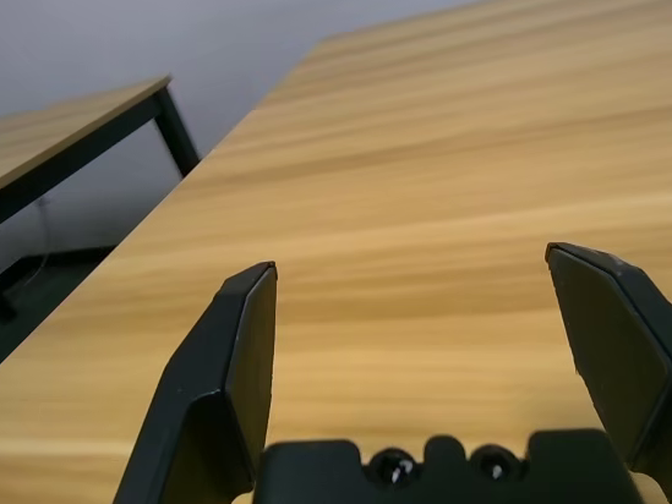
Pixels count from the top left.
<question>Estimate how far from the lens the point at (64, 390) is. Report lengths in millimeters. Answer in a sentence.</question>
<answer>The point at (64, 390) sits 251 millimeters from the camera.</answer>
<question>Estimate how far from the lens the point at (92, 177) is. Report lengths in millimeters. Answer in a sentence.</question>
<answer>The point at (92, 177) sits 1619 millimeters from the camera.</answer>
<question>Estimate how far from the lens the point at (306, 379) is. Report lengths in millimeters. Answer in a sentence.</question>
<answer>The point at (306, 379) sits 206 millimeters from the camera.</answer>
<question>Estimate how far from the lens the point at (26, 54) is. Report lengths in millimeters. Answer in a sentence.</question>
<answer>The point at (26, 54) sits 1358 millimeters from the camera.</answer>
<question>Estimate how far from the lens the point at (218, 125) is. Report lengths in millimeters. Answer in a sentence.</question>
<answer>The point at (218, 125) sits 1326 millimeters from the camera.</answer>
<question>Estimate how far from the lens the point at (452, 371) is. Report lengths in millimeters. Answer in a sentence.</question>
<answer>The point at (452, 371) sits 187 millimeters from the camera.</answer>
